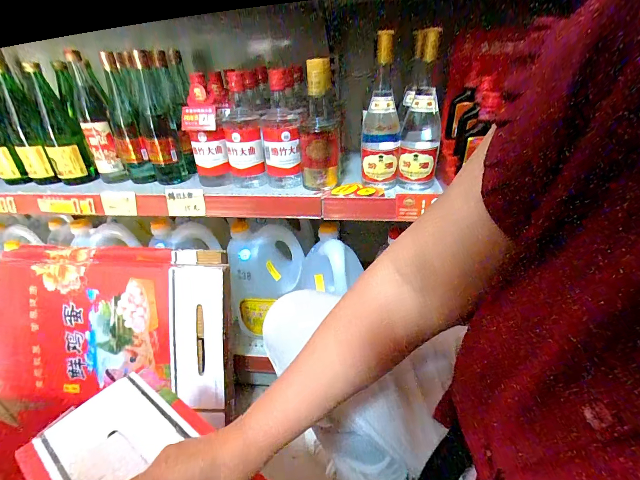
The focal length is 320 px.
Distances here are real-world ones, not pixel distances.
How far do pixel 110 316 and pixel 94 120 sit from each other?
0.42 metres

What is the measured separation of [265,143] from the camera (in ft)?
2.08

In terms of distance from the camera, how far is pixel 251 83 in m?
0.78

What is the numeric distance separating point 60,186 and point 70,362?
1.322ft

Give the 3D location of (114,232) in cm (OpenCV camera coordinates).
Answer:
(-49.4, -1.9, 76.3)

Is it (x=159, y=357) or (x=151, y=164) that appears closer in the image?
(x=159, y=357)

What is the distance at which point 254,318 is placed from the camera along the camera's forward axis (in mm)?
767

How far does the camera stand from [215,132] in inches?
25.26

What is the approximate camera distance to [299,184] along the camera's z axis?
0.69 metres

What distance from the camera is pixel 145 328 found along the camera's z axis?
0.63 meters

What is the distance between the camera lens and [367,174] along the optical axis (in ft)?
2.10

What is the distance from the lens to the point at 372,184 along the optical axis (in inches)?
25.39

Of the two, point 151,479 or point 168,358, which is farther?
point 168,358

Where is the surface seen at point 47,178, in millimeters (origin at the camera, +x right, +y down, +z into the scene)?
(-631, -142, 737)

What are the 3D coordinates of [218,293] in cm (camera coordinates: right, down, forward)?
(-20.2, 10.6, 62.9)

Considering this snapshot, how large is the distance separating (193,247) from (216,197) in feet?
0.67

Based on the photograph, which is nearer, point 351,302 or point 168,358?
point 351,302

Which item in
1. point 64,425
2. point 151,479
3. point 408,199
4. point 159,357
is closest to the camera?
point 151,479

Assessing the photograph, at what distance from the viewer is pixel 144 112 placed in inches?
25.50

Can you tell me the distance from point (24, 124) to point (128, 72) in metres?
0.27

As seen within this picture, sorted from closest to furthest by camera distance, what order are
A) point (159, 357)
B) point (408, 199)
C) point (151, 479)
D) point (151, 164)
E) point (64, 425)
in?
point (151, 479), point (64, 425), point (408, 199), point (159, 357), point (151, 164)

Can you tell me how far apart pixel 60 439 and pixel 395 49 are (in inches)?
29.00

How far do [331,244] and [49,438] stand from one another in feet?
1.62
